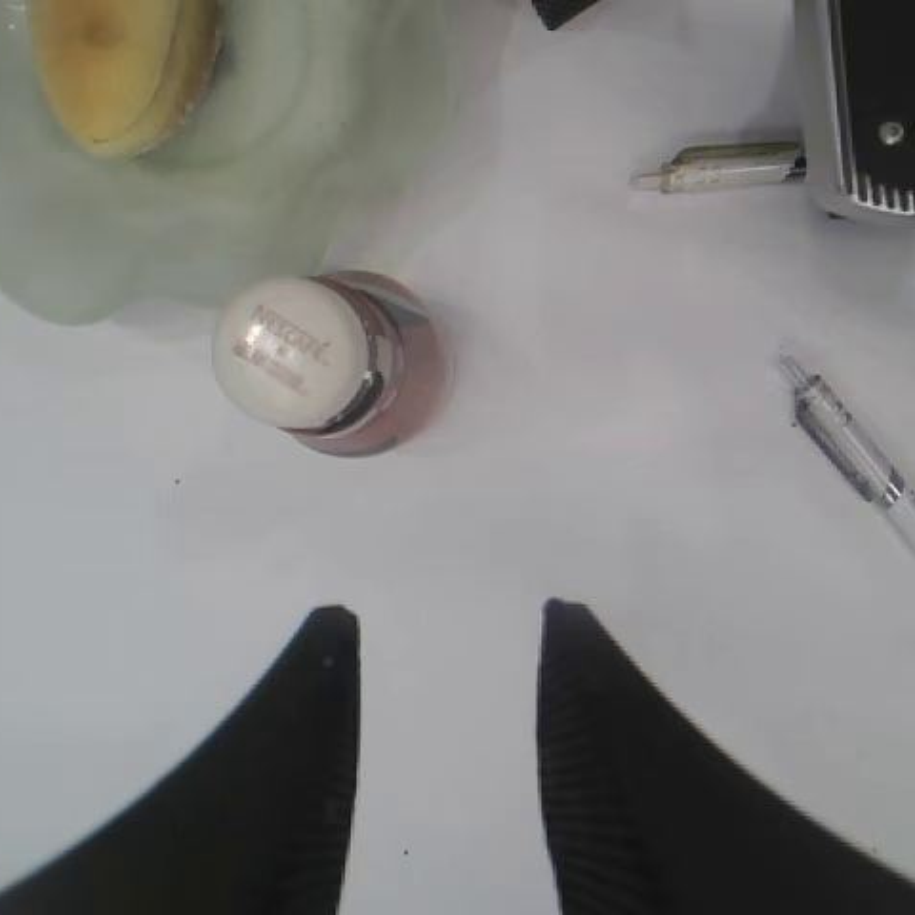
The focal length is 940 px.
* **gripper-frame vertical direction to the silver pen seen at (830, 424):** down
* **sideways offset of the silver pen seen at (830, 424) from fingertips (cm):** 14 to the right
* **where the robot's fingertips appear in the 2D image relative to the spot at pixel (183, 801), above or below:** above
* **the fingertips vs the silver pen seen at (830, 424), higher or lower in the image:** lower
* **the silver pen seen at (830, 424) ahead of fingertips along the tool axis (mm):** 217
